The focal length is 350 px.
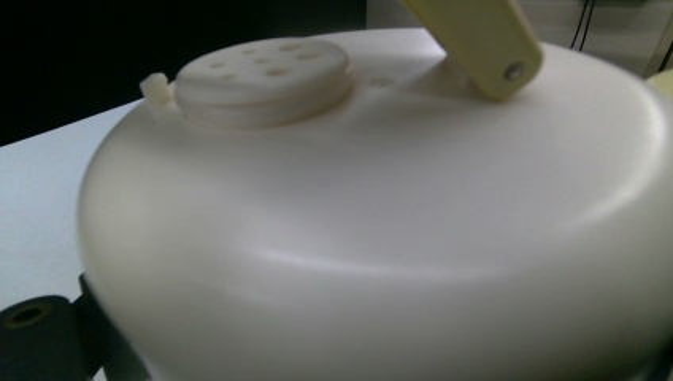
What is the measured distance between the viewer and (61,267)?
0.187 metres

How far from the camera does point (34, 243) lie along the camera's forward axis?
0.205 metres

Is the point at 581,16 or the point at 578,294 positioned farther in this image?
the point at 581,16

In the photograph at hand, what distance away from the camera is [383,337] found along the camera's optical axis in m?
0.045

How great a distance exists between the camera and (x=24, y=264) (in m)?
0.192

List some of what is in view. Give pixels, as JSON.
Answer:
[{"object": "perforated disc", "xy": [264, 78]}]

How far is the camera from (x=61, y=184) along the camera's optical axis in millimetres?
254

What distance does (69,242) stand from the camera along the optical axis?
20.4cm

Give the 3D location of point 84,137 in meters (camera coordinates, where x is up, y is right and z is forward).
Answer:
(0.049, -0.233, 0.318)

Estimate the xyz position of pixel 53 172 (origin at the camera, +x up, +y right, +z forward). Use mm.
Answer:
(14, -223, 269)

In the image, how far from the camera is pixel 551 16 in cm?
106.1

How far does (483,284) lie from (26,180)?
1.111 feet

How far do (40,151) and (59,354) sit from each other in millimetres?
339

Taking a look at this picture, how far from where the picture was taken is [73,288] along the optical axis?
17.5cm

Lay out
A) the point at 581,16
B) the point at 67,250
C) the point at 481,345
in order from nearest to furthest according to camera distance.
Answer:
the point at 481,345, the point at 67,250, the point at 581,16
